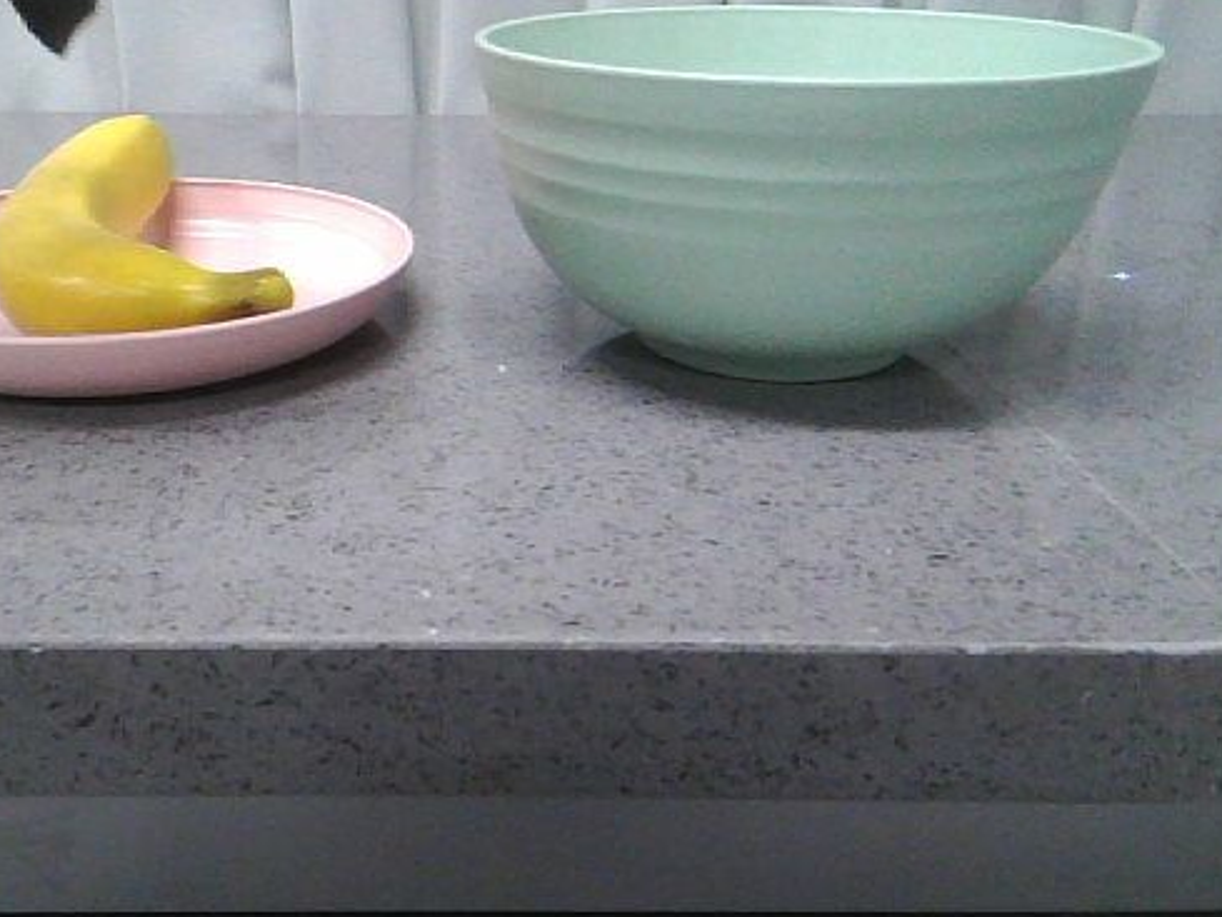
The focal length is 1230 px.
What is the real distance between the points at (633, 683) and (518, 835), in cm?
6.3
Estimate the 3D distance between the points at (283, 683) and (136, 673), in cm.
3.0
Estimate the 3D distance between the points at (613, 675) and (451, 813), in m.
0.065
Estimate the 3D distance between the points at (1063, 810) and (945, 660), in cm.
7.3
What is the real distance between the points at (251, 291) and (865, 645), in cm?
19.2
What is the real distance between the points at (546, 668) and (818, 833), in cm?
9.2
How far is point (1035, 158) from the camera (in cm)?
30.7
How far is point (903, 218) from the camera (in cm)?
30.7
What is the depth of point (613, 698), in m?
0.255
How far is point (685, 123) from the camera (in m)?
0.304
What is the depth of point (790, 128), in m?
0.295
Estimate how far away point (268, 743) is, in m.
0.260
